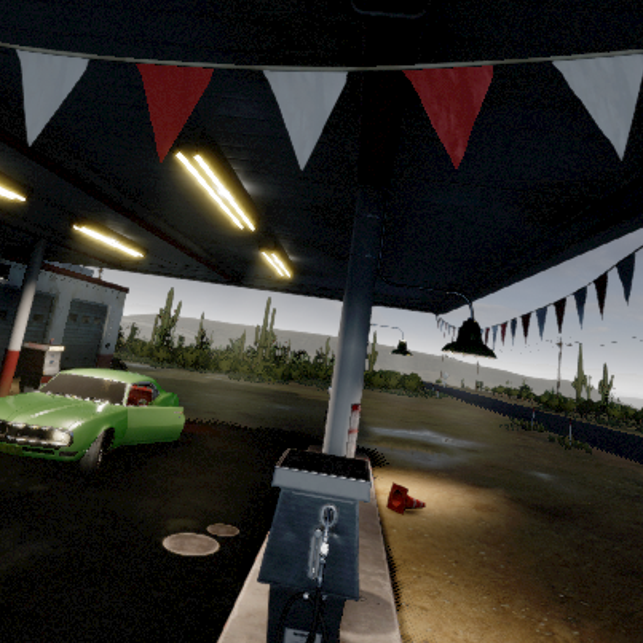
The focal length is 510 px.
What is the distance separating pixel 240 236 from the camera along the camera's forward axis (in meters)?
9.08

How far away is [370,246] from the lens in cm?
470

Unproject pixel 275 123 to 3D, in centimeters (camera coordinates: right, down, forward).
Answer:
(-39, -167, 407)

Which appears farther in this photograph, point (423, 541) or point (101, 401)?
point (101, 401)

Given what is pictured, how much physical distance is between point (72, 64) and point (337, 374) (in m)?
3.39

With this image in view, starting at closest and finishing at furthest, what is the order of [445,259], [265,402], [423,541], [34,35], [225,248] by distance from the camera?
[34,35]
[423,541]
[445,259]
[225,248]
[265,402]

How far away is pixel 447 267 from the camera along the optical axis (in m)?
9.17

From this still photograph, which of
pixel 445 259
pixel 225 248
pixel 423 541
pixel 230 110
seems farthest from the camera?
pixel 225 248

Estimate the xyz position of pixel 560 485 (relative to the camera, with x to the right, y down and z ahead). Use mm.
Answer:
(5773, 3836, 13016)

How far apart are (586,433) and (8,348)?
29.7 meters

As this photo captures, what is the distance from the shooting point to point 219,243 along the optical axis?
32.9 feet

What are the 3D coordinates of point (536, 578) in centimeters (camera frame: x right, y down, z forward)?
(276, 321, 708)

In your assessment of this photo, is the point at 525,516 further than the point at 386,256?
Yes

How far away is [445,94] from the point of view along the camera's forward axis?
168 centimetres

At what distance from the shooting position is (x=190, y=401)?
20.0 m

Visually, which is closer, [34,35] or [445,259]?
[34,35]

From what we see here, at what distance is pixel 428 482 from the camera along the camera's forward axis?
1175 centimetres

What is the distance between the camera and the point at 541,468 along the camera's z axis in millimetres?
15418

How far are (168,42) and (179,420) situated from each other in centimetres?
870

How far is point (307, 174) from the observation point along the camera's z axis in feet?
17.2

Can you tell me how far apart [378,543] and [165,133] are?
6.50m

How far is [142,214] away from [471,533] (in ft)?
23.4

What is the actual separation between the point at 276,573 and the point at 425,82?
3.07 m
